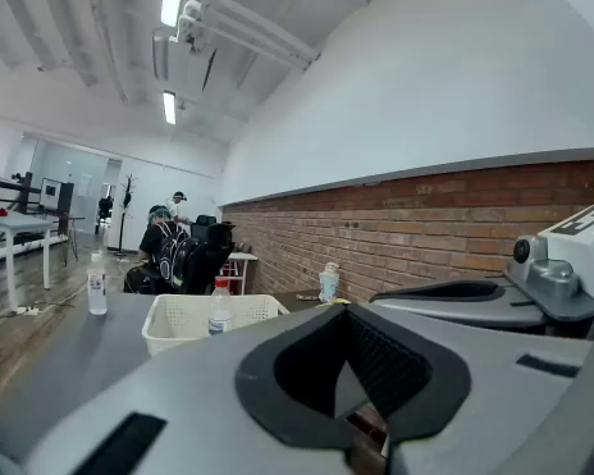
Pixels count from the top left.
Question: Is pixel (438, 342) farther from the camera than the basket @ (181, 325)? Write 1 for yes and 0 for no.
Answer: 0

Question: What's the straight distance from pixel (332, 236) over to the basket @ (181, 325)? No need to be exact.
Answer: ~92 cm

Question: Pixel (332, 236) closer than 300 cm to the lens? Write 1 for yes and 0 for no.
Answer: 1

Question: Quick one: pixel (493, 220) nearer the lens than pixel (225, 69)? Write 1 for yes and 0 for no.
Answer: 1

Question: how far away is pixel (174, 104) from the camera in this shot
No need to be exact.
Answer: ~275 cm

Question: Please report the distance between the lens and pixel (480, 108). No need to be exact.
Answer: ~38 cm

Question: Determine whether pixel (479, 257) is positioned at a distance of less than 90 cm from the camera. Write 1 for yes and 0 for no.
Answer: 1

